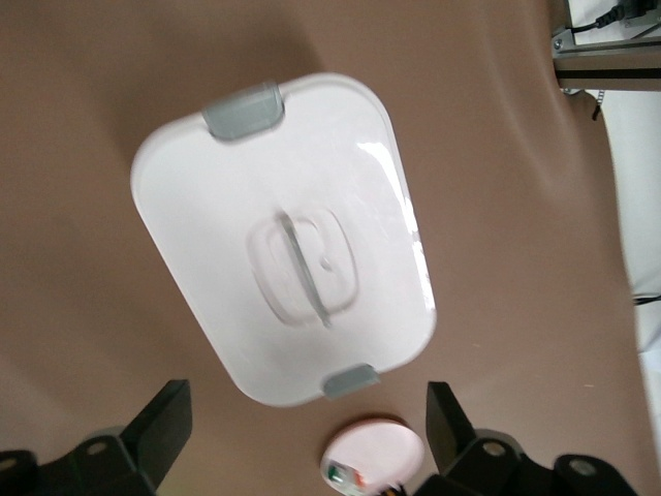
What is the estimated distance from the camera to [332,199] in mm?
371

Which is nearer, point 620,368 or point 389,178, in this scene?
point 389,178

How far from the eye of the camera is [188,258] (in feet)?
1.20

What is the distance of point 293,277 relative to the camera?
39.6 centimetres

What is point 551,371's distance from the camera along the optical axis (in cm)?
73.6

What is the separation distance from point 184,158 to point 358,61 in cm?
25.6

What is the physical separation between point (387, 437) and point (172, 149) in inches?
23.84

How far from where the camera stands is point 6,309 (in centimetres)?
50.9

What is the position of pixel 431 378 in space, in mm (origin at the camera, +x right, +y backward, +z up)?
(168, -689, -218)

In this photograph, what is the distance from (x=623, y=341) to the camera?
0.74 metres

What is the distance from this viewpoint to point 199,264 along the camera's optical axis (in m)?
0.37

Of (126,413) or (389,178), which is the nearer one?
(389,178)

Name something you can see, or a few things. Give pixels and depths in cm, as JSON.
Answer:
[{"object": "white box", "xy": [207, 248], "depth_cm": 36.5}, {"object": "pink plate", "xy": [375, 446], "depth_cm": 71.0}]

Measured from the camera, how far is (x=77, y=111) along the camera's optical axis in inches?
17.32

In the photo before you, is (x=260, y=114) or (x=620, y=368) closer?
(x=260, y=114)

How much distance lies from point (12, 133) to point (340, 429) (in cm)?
62.7

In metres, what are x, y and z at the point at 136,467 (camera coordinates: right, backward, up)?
(-0.050, -0.100, -0.054)

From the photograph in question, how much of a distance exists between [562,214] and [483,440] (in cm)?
59.1
